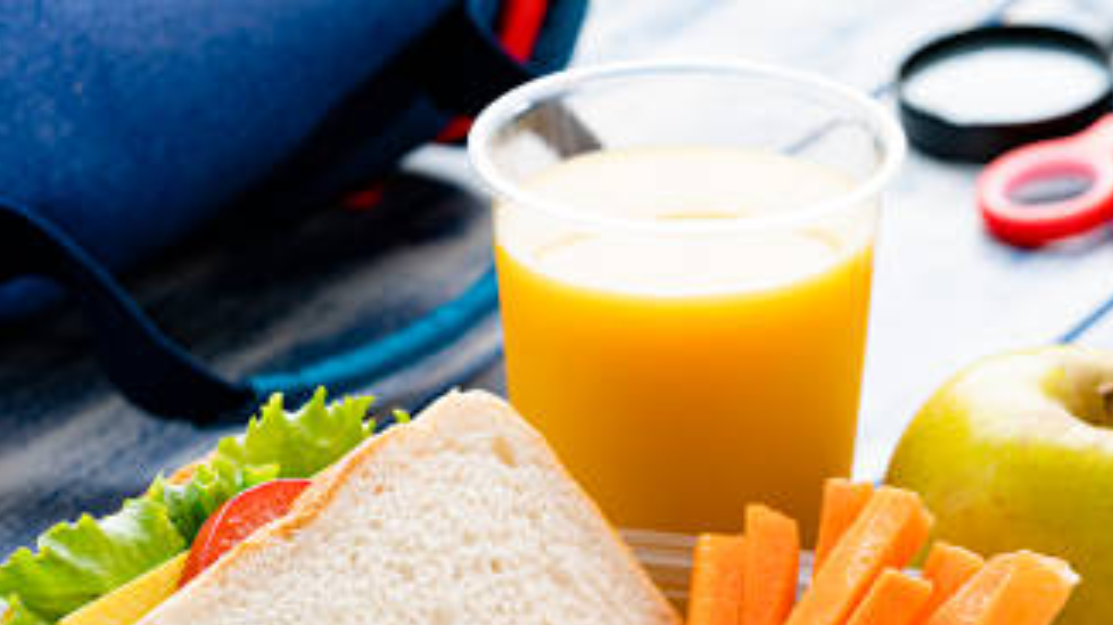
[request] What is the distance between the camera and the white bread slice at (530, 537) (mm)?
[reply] 583 millimetres
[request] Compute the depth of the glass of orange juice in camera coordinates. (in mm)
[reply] 614 millimetres
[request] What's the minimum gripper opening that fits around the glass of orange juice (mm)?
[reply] 81 millimetres
